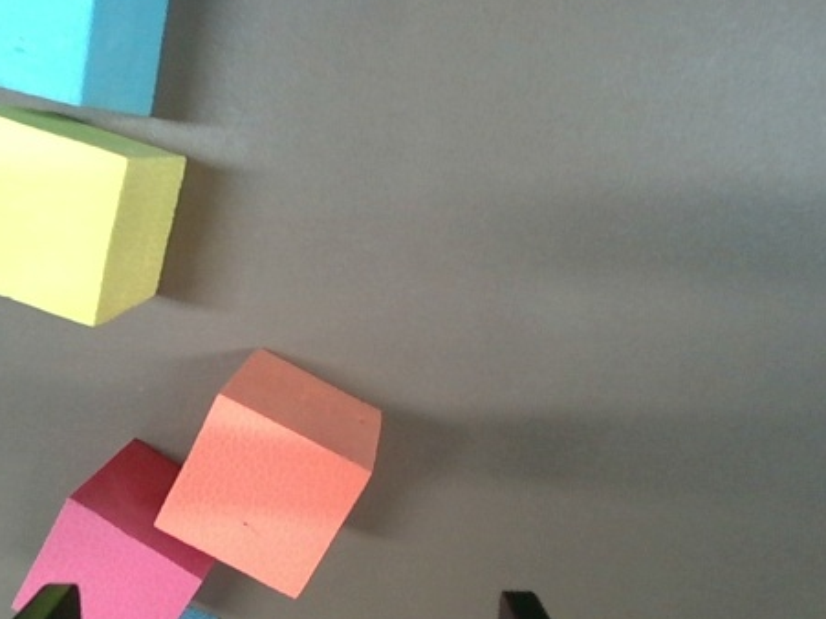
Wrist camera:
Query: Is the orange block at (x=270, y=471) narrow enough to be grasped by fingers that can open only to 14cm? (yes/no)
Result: Yes.
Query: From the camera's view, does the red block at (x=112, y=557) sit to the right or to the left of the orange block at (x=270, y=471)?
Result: Left.
